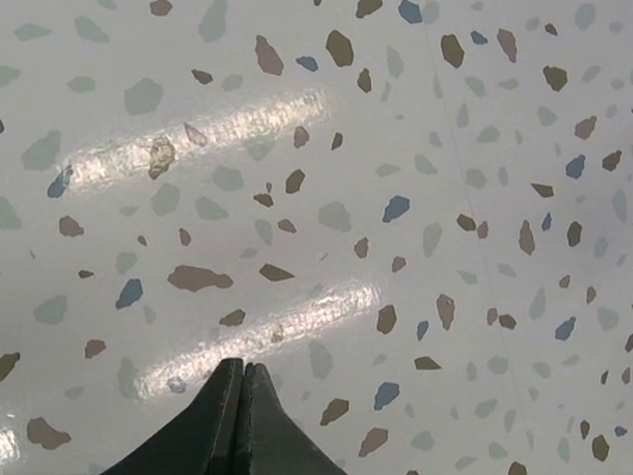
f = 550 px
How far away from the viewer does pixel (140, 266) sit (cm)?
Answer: Roughly 24.7cm
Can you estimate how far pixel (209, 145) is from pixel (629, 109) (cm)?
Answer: Roughly 28.5cm
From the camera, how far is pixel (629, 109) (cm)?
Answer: Roughly 38.1cm
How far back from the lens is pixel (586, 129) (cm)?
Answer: Roughly 36.4cm
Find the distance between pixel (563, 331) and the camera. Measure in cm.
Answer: Roughly 35.5cm
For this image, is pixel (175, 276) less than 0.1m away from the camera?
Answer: No
